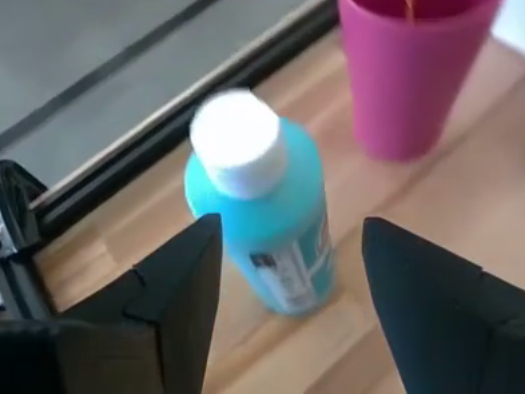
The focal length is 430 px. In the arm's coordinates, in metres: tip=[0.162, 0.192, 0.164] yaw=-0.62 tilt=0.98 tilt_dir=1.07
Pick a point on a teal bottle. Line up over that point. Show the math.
Teal bottle: pixel (261, 214)
Spot straight below the gripper: (325, 359)
Gap right in the picture ≈ -0.013 m
Gap up in the picture ≈ 0.019 m
Picture right, in the arm's axes = (cos(yaw), sin(yaw)) = (cos(-0.62), sin(-0.62)) = (0.814, -0.581)
Picture up, in the arm's axes = (-sin(yaw), cos(yaw)) = (0.581, 0.814)
Move = gap right * picture right + gap up * picture up = -0.013 * (0.814, -0.581) + 0.019 * (0.581, 0.814) = (0.000, 0.023) m
Goal = tip + move = (0.162, 0.192) + (0.000, 0.023) = (0.162, 0.215) m
Length of the move = sqrt(0.000^2 + 0.023^2) = 0.023 m
Lined up before moving (within 0.02 m)? 0.023 >= 0.02, so no
